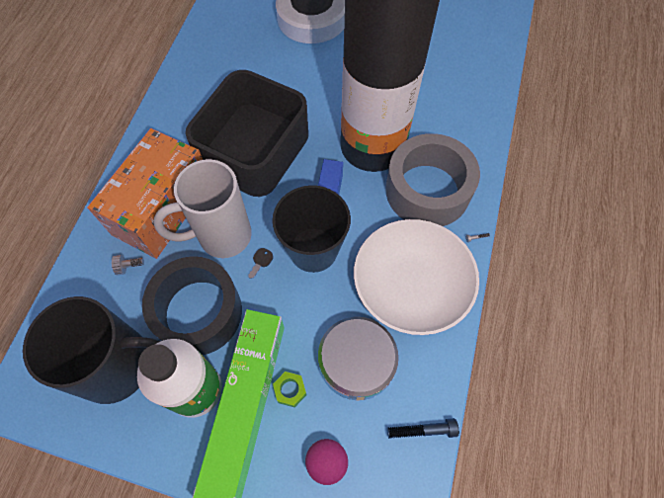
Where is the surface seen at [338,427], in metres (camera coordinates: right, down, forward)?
(0.007, 0.189, 0.545)

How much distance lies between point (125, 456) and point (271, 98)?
0.47 meters

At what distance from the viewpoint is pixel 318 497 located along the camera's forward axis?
1.697ft

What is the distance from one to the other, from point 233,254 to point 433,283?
0.791 feet

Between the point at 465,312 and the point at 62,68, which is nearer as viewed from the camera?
the point at 465,312

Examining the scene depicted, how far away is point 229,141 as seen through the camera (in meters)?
0.69

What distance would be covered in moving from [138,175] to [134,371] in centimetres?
22.3

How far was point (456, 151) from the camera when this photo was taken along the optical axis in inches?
24.94

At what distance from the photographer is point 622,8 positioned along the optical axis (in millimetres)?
1684

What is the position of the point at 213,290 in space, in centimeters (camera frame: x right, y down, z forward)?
(-14.1, 4.9, 60.8)

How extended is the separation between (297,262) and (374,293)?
0.10m

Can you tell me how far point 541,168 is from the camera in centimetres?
143.4

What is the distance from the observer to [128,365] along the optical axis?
1.686ft

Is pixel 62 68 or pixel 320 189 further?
pixel 62 68

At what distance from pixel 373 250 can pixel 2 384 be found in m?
0.45

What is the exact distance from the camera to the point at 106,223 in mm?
594

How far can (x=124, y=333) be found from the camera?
50.2 cm

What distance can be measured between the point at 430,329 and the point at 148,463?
330 millimetres

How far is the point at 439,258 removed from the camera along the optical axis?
61.7 cm

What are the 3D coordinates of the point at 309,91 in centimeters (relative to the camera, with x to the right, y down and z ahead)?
(-3.2, -22.5, 73.4)
